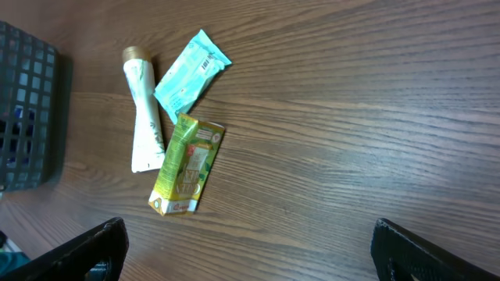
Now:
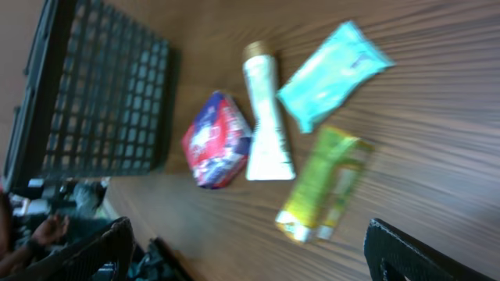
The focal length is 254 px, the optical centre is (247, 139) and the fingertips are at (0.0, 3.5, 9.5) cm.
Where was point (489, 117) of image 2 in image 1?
[292, 97]
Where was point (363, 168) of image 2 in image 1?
[218, 147]
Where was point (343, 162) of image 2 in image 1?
[193, 142]
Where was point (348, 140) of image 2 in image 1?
[192, 122]
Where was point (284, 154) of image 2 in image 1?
[159, 146]
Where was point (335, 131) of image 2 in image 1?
[186, 116]
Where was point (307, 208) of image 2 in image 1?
[167, 183]
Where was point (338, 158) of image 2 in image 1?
[188, 138]
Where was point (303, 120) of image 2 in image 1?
[172, 113]
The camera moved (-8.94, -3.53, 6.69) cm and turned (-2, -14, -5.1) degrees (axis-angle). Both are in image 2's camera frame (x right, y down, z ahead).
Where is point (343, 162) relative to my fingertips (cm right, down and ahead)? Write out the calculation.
Same point in image 1: (193, 142)
Lens distortion: small
Corrected for the turn = (193, 142) rotated by (2, 14, 5.1) degrees = (256, 131)
Shift in x = 256 - 343 = -87 px
Pixels from centre = 256 - 247 = 9 px
Depth = (focal length * move right - pixels from centre * move ahead) / shift = (254 * (-8.94) - 9 * 6.69) / (-87) = (-2270.76 - 60.21) / (-87) = -2330.97 / (-87) = 26.8 cm
Right of the camera = (x - centre x) * depth / focal length = (343 - 247) * 26.8 / 254 = 10.1 cm
Down from the camera = (y - centre y) * depth / focal length = (162 - 139) * 26.8 / 254 = 2.4 cm
From the fingertips = (right, down, depth) - fingertips = (10.1, 2.4, 26.8) - (0.0, 3.5, 9.5) = (10.1, -1.1, 17.3) cm
Is that point where the fingertips would close? no
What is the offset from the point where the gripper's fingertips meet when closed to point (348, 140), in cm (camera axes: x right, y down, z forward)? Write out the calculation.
Same point in image 1: (192, 122)
Lens distortion: small
Corrected for the turn = (192, 122) rotated by (2, 14, 5.1) degrees = (257, 111)
Shift in x = 257 - 348 = -91 px
Pixels from centre = 257 - 247 = 10 px
Depth = (focal length * move right - pixels from centre * move ahead) / shift = (254 * (-8.94) - 10 * 6.69) / (-91) = (-2270.76 - 66.9) / (-91) = -2337.66 / (-91) = 25.7 cm
Right of the camera = (x - centre x) * depth / focal length = (348 - 247) * 25.7 / 254 = 10.2 cm
Down from the camera = (y - centre y) * depth / focal length = (140 - 139) * 25.7 / 254 = 0.1 cm
From the fingertips = (right, down, depth) - fingertips = (10.2, 0.1, 25.7) - (0.0, 3.5, 9.5) = (10.2, -3.4, 16.2) cm
Is that point where the fingertips would close? no
